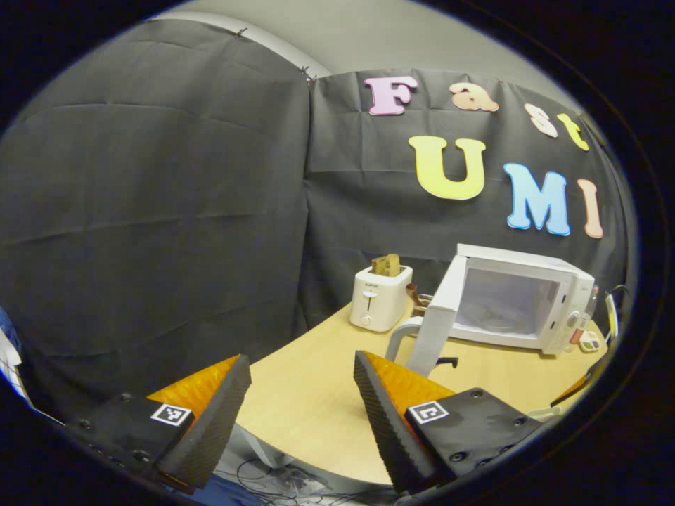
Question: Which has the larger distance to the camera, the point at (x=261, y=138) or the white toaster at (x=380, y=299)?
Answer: The point at (x=261, y=138)

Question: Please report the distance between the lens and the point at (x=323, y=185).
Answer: 1.082 meters

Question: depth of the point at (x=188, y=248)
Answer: 0.582 meters

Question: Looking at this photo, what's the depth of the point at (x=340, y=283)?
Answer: 1.116 meters

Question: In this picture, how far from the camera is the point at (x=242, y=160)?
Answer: 0.717 meters

